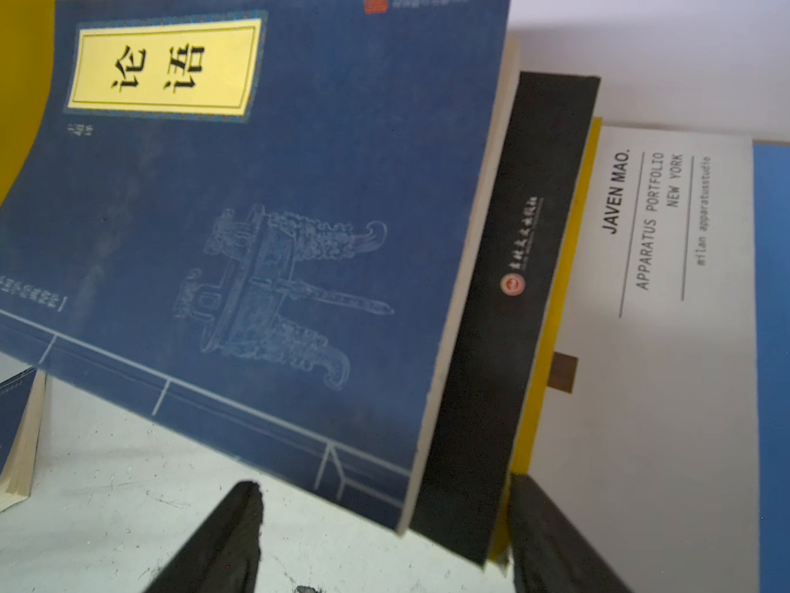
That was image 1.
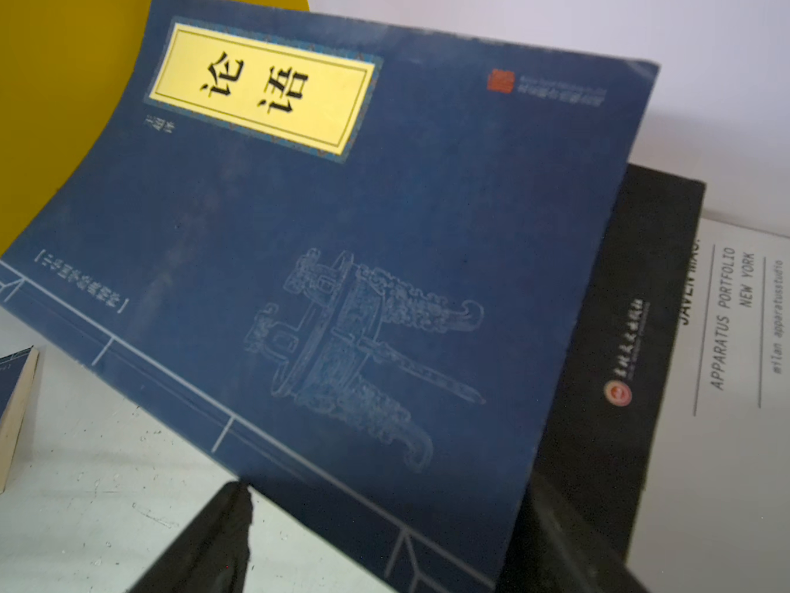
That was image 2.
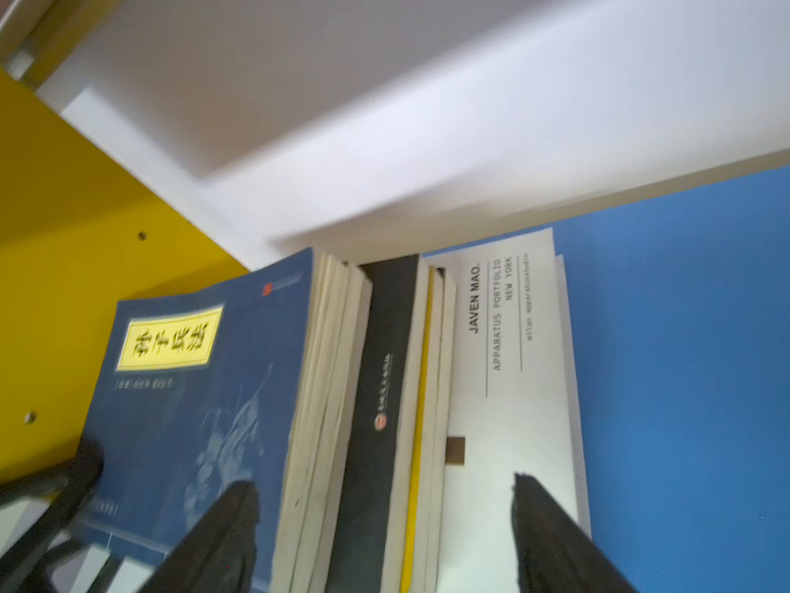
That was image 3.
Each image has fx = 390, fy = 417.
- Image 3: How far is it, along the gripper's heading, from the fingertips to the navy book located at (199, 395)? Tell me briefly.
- 4 inches forward.
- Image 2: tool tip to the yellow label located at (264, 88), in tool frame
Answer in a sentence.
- Travel 2 inches to the left, 3 inches up and 3 inches forward.
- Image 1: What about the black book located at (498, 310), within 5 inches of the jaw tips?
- Yes.
